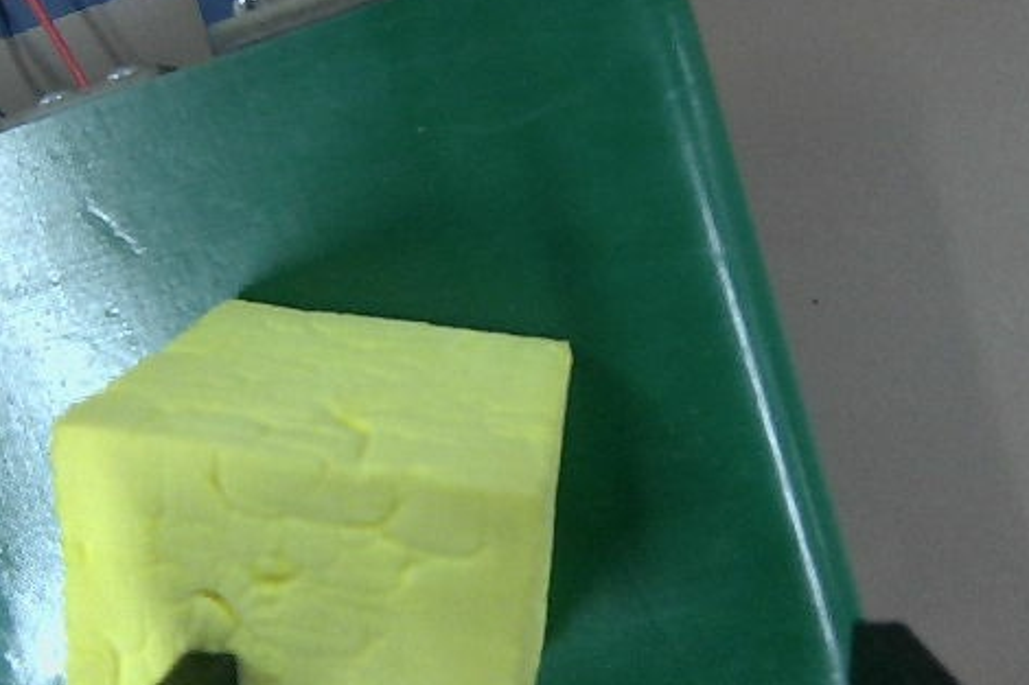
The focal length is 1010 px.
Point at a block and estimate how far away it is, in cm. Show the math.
Position in the image: (311, 556)
Edge pixels: (62, 553), (550, 553)
Apparent size = 550 - 62 = 488 px
Physical size: about 6.4 cm
Distance from the camera = focal length * physical size / apparent size = 1010 * 6.4 / 488 = 13.2 cm
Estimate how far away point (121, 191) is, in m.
0.174
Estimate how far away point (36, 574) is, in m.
0.186
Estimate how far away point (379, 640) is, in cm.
12.9
